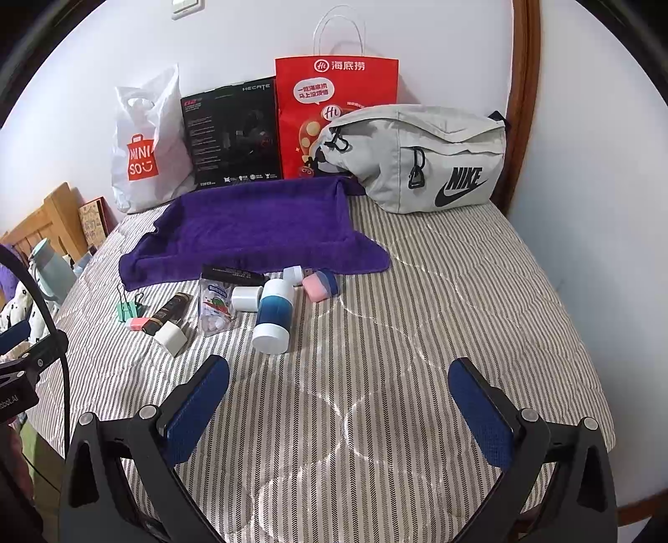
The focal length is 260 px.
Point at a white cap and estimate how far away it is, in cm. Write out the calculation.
Pixel: (270, 338)
Opposite edges: (252, 336), (289, 341)
Apparent span = sqrt((289 - 252)^2 + (341 - 336)^2) = 37 px
Real span ≈ 3.5 cm
Distance from the camera = focal length * real span / apparent span = 260 * 3.5 / 37 = 24.6 cm
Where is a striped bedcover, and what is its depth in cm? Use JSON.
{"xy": [342, 438], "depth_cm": 18.9}
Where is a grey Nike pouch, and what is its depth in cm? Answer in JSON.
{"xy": [416, 157], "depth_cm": 34.9}
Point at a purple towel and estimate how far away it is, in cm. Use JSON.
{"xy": [263, 227], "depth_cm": 39.4}
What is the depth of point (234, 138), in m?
0.44
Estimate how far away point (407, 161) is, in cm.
35.3
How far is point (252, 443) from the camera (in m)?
0.18
